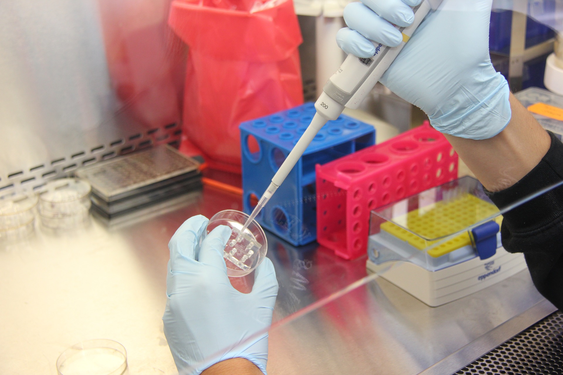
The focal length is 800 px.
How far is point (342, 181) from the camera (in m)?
0.756
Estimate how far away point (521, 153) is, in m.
0.656
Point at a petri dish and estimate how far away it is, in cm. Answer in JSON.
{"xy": [244, 248], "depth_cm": 65.6}
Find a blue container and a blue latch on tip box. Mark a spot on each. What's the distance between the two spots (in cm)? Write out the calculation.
Blue container: pixel (301, 178), depth ≈ 76.6 cm
Blue latch on tip box: pixel (485, 239), depth ≈ 74.6 cm
Gap in the image plane ≈ 18.1 cm
Depth gap = 76.6 − 74.6 = 2.0 cm
Total distance = √(gap in the image plane² + depth gap²) = √(18.1² + 2.0²) = 18.2 cm
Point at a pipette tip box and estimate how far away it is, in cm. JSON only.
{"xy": [441, 243], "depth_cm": 73.7}
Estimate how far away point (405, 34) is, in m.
0.614
